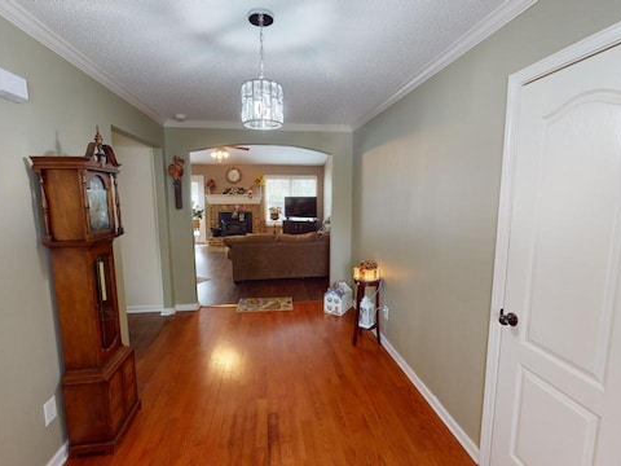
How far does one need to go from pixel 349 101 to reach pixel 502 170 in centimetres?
185

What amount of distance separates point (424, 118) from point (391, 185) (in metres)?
0.75

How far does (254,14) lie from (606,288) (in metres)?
1.89

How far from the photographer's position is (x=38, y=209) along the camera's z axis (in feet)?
5.30

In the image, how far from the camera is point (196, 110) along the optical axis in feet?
10.8

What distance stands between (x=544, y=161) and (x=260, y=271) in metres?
4.50

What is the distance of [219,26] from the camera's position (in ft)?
5.42

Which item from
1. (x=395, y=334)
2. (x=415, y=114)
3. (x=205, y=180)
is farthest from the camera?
(x=205, y=180)

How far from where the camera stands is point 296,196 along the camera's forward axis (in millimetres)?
9571

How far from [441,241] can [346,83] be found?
1484 mm

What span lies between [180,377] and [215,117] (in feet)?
9.04

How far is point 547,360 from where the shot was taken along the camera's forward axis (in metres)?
1.35

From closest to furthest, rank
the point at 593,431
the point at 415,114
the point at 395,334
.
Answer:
1. the point at 593,431
2. the point at 415,114
3. the point at 395,334

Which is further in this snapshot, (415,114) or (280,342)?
(280,342)

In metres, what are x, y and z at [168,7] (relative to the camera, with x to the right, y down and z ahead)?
(-0.69, -1.09, 1.47)

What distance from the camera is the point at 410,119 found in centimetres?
255

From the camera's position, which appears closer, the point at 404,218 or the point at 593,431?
the point at 593,431

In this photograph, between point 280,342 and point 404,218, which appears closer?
point 404,218

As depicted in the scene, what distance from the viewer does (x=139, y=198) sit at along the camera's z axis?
372 centimetres

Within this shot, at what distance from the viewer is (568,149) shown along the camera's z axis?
124 cm

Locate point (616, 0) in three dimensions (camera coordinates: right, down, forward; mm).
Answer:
(1050, -798, 1080)

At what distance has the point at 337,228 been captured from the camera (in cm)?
438

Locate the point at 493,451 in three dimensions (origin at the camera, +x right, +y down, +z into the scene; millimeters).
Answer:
(982, 1172, 1675)
